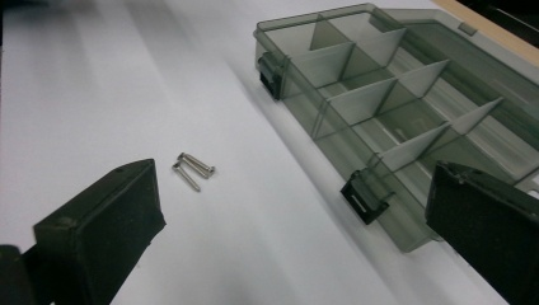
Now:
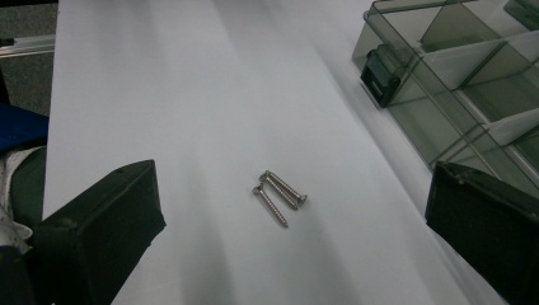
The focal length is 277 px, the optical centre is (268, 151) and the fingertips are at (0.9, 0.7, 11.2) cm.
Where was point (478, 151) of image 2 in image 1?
[336, 128]
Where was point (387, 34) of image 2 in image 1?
[268, 45]
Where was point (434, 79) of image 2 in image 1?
[299, 74]
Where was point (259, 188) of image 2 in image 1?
[177, 165]
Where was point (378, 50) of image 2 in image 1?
[263, 57]
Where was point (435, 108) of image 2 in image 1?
[306, 96]
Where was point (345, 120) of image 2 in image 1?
[248, 112]
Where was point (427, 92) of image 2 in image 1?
[299, 84]
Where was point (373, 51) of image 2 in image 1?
[261, 58]
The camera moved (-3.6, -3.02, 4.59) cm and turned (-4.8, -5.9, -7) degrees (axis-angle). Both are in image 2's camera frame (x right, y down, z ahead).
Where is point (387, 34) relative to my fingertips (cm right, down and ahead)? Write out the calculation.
In image 1: (268, 45)
Lens distortion: small
Without the rotation = (268, 45) rotated by (4.8, 5.9, 7) degrees = (312, 19)
Disparity in x = 312 - 387 = -75 px
Pixels from centre = 312 - 268 = 44 px
Depth = (focal length · move right - pixels from centre · move ahead) / disparity = (277 · (-3.6) - 44 · 4.59) / (-75) = (-997.2 - 201.96) / (-75) = -1199.16 / (-75) = 16.0 cm
Right of the camera = (x - centre x) · depth / focal length = (387 - 268) · 16.0 / 277 = 6.9 cm
Down from the camera = (y - centre y) · depth / focal length = (34 - 151) · 16.0 / 277 = -6.8 cm
Offset = (right, down, depth) - fingertips = (6.9, -6.8, 16.0) - (0.9, 0.7, 11.2) = (6.0, -7.5, 4.8) cm
Between the fingers? no
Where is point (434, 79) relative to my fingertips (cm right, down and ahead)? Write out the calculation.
In image 1: (299, 74)
Lens distortion: small
Without the rotation = (299, 74) rotated by (4.8, 5.9, 7) degrees = (341, 53)
Disparity in x = 341 - 434 = -93 px
Pixels from centre = 341 - 268 = 73 px
Depth = (focal length · move right - pixels from centre · move ahead) / disparity = (277 · (-3.6) - 73 · 4.59) / (-93) = (-997.2 - 335.07) / (-93) = -1332.27 / (-93) = 14.3 cm
Right of the camera = (x - centre x) · depth / focal length = (434 - 268) · 14.3 / 277 = 8.6 cm
Down from the camera = (y - centre y) · depth / focal length = (79 - 151) · 14.3 / 277 = -3.7 cm
Offset = (right, down, depth) - fingertips = (8.6, -3.7, 14.3) - (0.9, 0.7, 11.2) = (7.7, -4.4, 3.1) cm
Between the fingers? no
